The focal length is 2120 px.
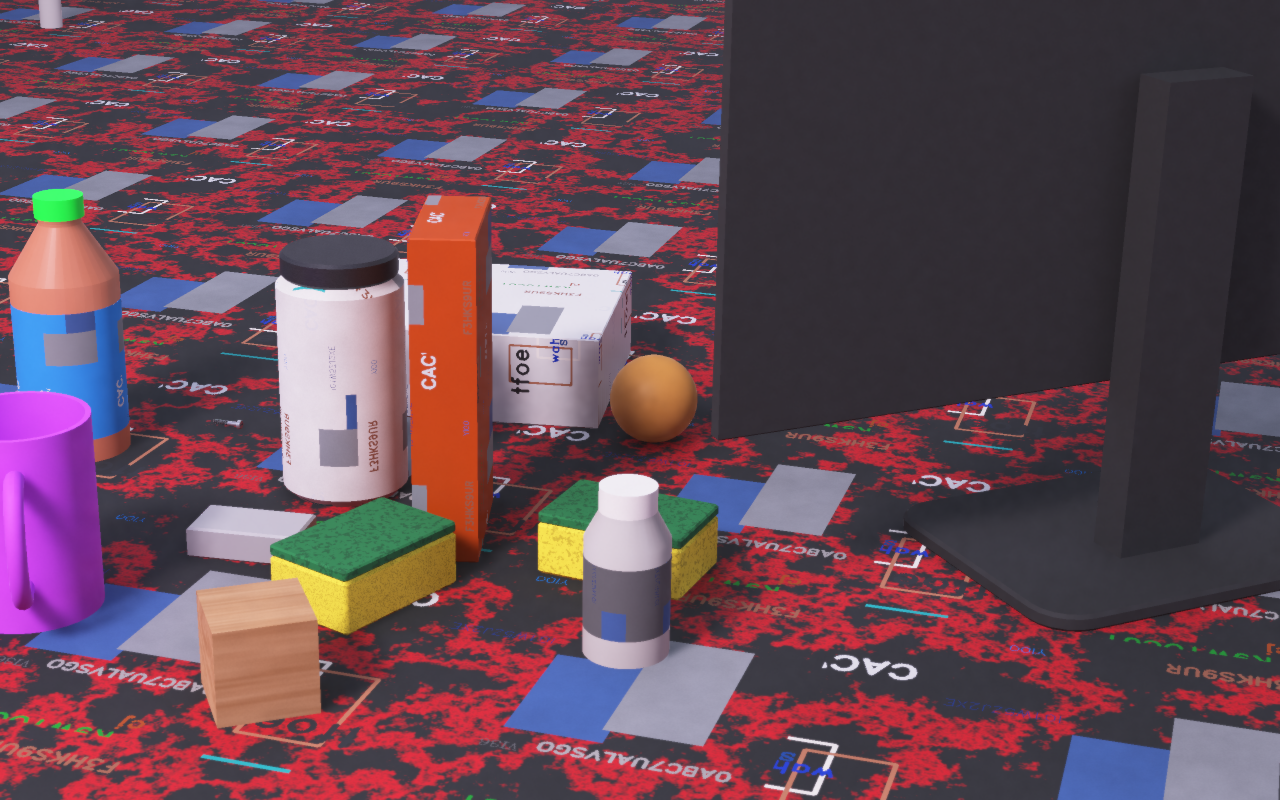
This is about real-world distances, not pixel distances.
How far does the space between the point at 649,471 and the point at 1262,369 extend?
496 mm

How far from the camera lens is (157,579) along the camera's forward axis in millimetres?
1164

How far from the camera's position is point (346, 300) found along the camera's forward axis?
1214mm

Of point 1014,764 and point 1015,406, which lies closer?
point 1014,764

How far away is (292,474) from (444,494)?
131 mm

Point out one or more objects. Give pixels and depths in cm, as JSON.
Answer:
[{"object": "block", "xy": [242, 532], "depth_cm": 118.1}, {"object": "bottle", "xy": [71, 318], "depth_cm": 128.8}]

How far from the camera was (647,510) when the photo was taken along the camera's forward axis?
41.55 inches

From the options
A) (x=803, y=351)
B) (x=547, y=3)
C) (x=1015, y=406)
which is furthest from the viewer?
(x=547, y=3)

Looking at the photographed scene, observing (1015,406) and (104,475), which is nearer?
(104,475)

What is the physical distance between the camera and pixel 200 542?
1.19m

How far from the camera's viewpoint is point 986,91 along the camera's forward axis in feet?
3.55

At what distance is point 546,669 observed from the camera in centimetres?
107.2

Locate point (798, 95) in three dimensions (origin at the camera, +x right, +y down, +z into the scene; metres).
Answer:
(0.078, -0.149, 1.035)

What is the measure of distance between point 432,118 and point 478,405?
3.754 feet

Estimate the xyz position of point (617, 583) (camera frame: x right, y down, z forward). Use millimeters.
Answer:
(-11, 92, 1058)

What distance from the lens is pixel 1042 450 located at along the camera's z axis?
1373 mm

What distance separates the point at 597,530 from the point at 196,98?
55.73 inches

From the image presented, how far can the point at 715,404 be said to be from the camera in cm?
107.7
